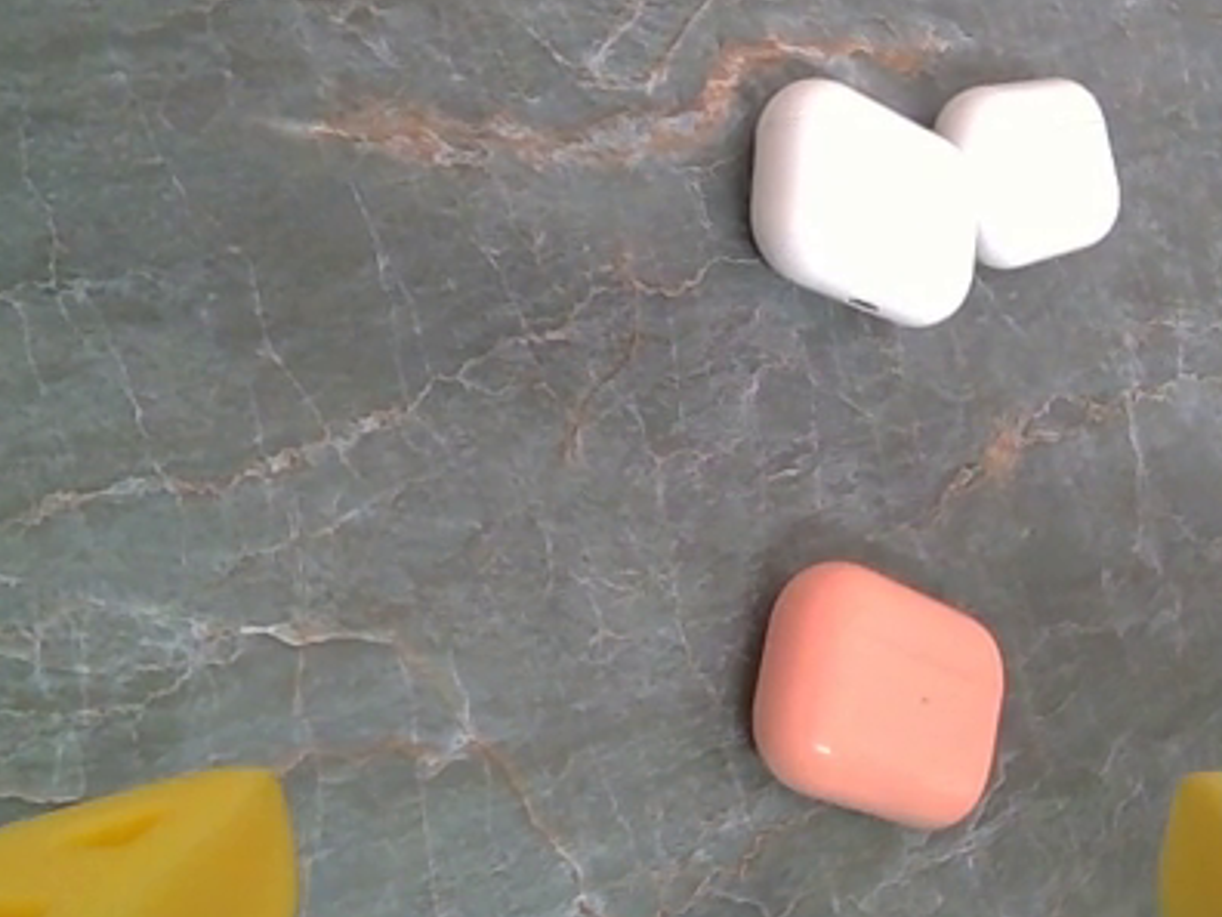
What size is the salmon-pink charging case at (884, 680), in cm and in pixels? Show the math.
Real size ≈ 4.3 cm
Edges: (845, 807), (912, 591)
Size in the image = √((912 - 845)² + (807 - 591)²) = 226 px
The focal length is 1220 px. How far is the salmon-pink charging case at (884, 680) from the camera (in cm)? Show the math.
Depth = focal length × real size / size in the image = 1220 × 4.3 / 226 = 23.2 cm
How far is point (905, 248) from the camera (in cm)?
25.7
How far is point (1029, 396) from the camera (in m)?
0.310
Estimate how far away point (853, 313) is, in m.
0.272
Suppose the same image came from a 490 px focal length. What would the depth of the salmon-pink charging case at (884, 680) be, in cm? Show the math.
Depth = focal length × real size / size in the image = 490 × 4.3 / 226 = 9.3 cm
